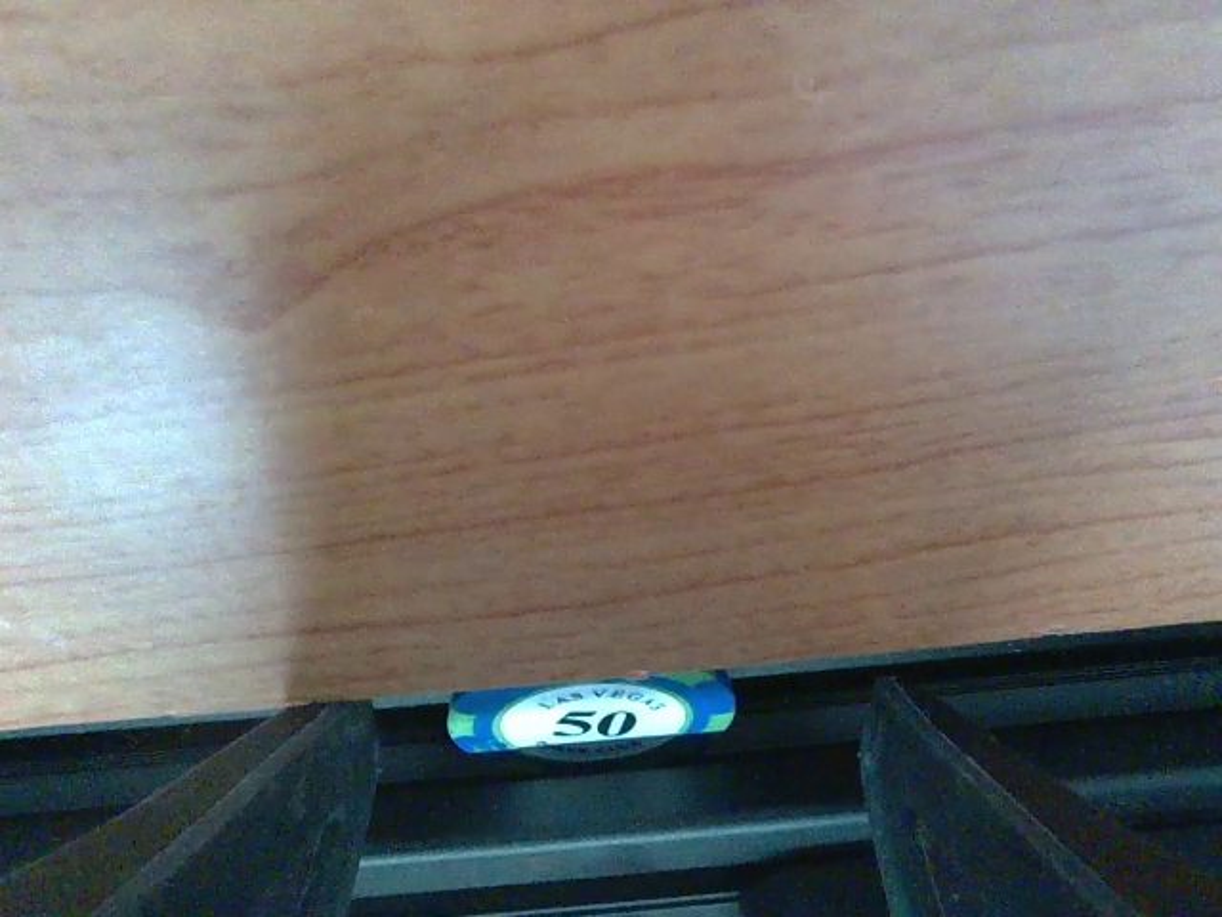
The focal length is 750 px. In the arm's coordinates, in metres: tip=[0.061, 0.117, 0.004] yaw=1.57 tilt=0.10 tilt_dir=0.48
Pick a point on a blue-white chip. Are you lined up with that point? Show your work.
Blue-white chip: at (592, 717)
Spot straight below the gripper: (619, 706)
Gap right in the picture ~ -0.004 m
Gap up in the picture ~ -0.002 m
Picture right, in the arm's axes = (cos(yaw), sin(yaw)) = (cos(1.57), sin(1.57)) = (0.001, 1.000)
Picture up, in the arm's axes = (-sin(yaw), cos(yaw)) = (-1.000, 0.001)
Move = gap right * picture right + gap up * picture up = -0.004 * (0.001, 1.000) + (-0.002) * (-1.000, 0.001) = (0.002, -0.004) m
Target = tip + move = (0.061, 0.117) + (0.002, -0.004) = (0.063, 0.113) m
Length of the move = sqrt(0.002**2 + (-0.004)**2) = 0.004 m
Lined up (within 0.02 m)? 0.004 < 0.02, so yes
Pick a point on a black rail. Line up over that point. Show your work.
Black rail: at (629, 841)
Spot straight below the gripper: (619, 706)
Gap right in the picture ~ 0.001 m
Gap up in the picture ~ -0.019 m
Picture right, in the arm's axes = (cos(yaw), sin(yaw)) = (cos(1.57), sin(1.57)) = (0.001, 1.000)
Picture up, in the arm's axes = (-sin(yaw), cos(yaw)) = (-1.000, 0.001)
Move = gap right * picture right + gap up * picture up = 0.001 * (0.001, 1.000) + (-0.019) * (-1.000, 0.001) = (0.019, 0.001) m
Target = tip + move = (0.061, 0.117) + (0.019, 0.001) = (0.080, 0.118) m
Length of the move = sqrt(0.019**2 + 0.001**2) = 0.019 m
Lined up before the move (within 0.02 m)? 0.019 < 0.02, so yes
